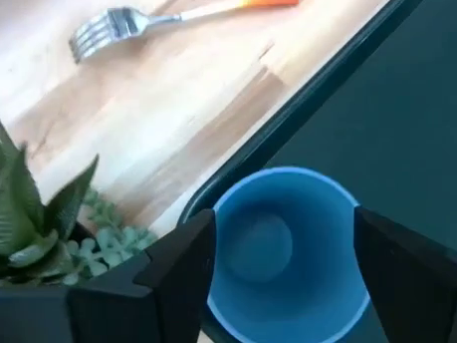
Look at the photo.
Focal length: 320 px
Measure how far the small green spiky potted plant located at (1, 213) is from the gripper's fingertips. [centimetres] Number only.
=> 11.6
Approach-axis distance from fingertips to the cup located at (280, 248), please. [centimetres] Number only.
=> 11.5
